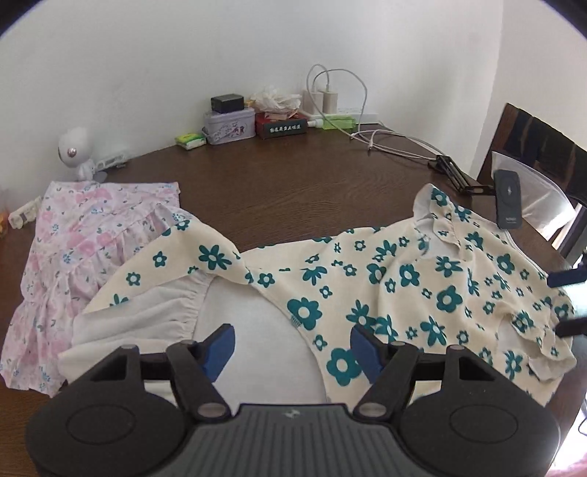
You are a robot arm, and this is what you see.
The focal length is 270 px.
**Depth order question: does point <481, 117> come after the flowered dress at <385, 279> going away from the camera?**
yep

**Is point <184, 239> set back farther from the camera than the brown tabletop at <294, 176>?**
nope

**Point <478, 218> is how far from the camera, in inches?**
Its depth is about 12.8in.

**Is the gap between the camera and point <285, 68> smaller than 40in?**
yep

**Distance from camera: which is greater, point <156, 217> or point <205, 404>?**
That would be point <156, 217>.

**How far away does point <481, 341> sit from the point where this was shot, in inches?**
8.1in or so.

